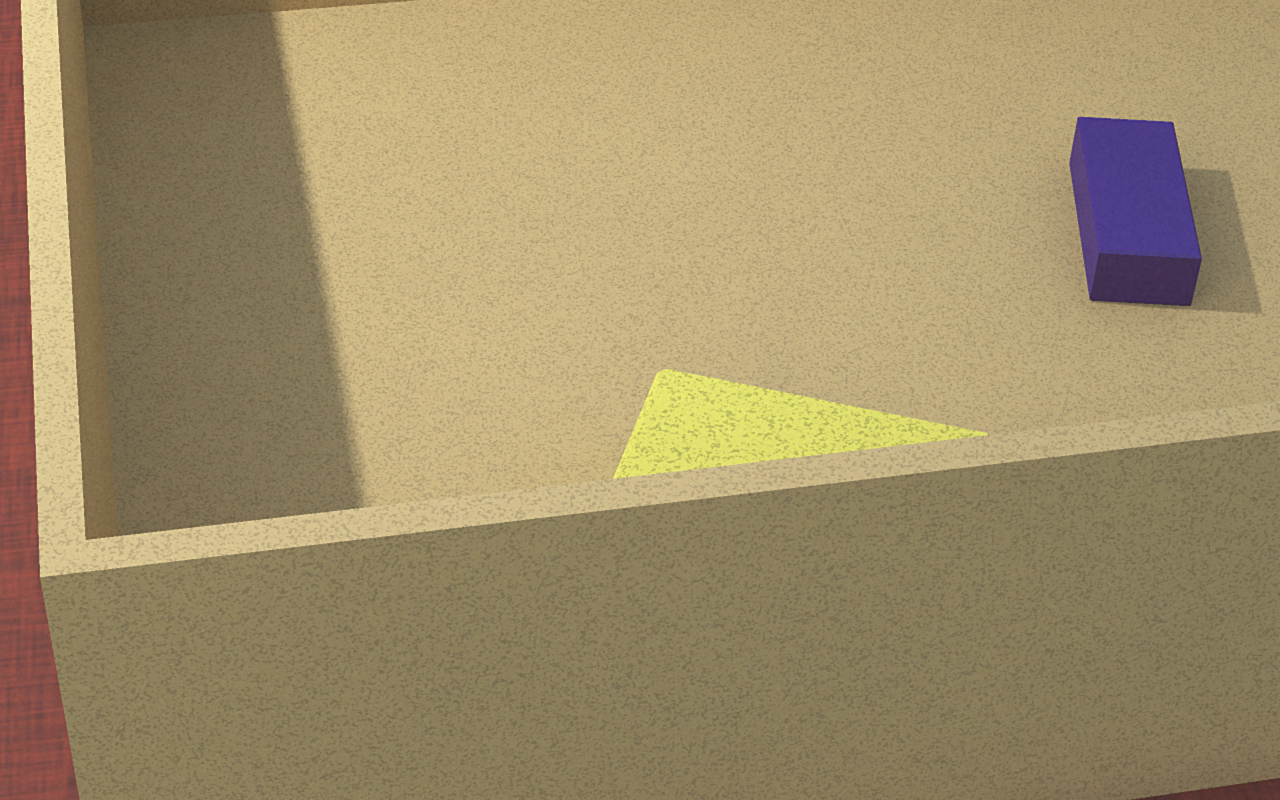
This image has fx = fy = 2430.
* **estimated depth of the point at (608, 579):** 512 mm
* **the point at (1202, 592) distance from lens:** 555 mm
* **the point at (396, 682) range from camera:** 519 mm
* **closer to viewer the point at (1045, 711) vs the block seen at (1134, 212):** the point at (1045, 711)
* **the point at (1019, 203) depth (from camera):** 784 mm
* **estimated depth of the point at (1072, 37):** 861 mm
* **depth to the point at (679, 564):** 513 mm
